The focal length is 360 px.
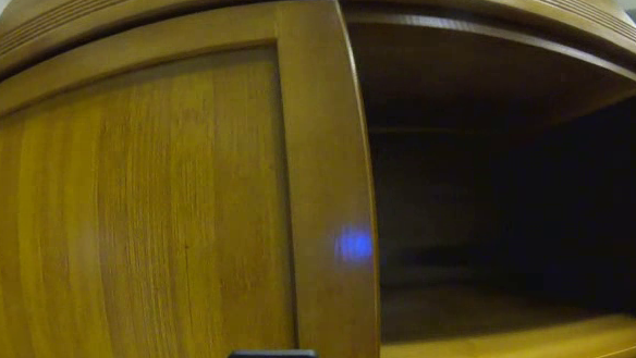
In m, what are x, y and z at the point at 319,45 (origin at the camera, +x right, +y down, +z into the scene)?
(0.002, -0.072, 0.153)

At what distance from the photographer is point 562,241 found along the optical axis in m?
0.346

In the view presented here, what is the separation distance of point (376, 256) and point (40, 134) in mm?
185

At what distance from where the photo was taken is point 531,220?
428 mm

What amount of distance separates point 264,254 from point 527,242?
0.446 metres

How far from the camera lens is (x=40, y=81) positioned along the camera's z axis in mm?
155

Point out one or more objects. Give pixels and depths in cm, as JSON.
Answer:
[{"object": "bare shelf", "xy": [523, 352], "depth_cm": 16.3}]

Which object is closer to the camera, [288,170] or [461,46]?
[288,170]

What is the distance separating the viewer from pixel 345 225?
131mm

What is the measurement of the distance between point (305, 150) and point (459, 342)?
0.176 meters

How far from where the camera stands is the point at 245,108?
0.480 ft

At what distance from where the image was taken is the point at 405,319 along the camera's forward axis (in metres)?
0.273

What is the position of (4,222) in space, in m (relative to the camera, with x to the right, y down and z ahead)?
(-0.172, 0.012, 0.135)

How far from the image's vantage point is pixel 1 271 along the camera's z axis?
5.08 inches

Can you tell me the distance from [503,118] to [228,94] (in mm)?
365

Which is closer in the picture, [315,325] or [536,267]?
[315,325]

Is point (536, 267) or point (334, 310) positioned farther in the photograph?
point (536, 267)

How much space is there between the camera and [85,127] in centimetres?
14.7
